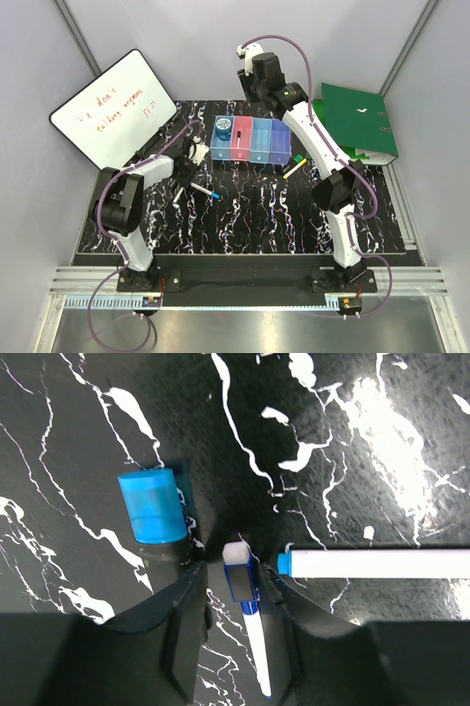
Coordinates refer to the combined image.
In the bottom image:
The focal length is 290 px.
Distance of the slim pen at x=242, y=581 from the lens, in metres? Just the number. 0.143
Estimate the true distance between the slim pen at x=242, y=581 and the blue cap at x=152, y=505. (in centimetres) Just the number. 5.6
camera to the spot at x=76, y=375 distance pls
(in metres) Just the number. 0.126
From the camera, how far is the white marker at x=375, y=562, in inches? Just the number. 5.3
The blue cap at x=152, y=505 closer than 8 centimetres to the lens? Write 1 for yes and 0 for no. 0
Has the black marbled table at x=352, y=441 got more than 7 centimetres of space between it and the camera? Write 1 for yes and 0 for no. 1
